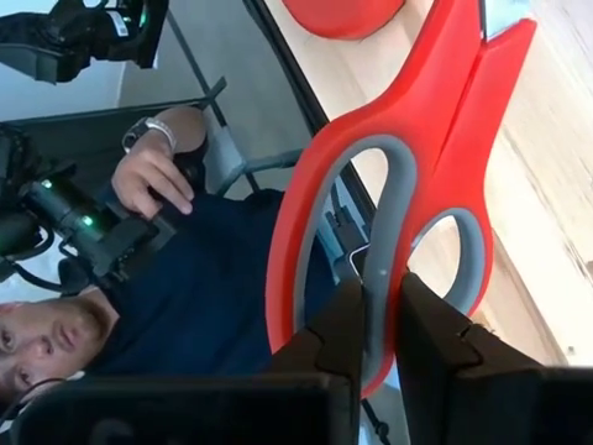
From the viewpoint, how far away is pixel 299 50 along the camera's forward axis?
0.371 metres

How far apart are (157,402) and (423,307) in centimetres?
5.9

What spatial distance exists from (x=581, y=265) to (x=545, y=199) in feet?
0.151

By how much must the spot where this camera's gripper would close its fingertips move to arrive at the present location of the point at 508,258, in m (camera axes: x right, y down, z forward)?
(0.127, 0.007, 0.161)

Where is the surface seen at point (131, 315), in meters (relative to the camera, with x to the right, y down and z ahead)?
(-0.268, 0.153, 0.690)

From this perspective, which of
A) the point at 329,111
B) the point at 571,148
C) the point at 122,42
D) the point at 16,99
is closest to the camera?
the point at 571,148

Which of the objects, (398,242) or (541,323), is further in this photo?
(541,323)

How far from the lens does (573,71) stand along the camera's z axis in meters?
0.204

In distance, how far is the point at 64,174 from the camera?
43.6 cm

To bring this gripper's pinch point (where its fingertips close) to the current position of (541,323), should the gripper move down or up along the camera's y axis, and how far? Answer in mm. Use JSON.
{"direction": "down", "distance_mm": 52}

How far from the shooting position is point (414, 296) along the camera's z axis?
0.087 meters

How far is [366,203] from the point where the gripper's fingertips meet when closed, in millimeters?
263

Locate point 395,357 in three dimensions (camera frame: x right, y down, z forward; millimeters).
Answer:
(22, 30, 88)

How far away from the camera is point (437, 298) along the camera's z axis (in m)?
0.085

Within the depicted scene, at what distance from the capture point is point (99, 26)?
551 mm

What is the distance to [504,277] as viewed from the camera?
0.900 ft

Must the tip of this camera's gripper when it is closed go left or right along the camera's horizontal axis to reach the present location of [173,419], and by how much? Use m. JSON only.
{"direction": "left", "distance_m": 0.033}

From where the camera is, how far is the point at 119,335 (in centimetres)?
69.7

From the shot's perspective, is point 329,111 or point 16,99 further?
point 16,99

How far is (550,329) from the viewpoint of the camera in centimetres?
25.8

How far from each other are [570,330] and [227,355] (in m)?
0.515

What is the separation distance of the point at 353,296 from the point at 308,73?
0.323 m

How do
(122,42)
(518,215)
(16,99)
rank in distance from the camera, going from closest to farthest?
(518,215)
(122,42)
(16,99)

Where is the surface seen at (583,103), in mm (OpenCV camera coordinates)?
(159, -66, 205)

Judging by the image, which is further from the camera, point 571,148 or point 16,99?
point 16,99

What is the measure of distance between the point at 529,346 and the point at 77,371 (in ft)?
2.349
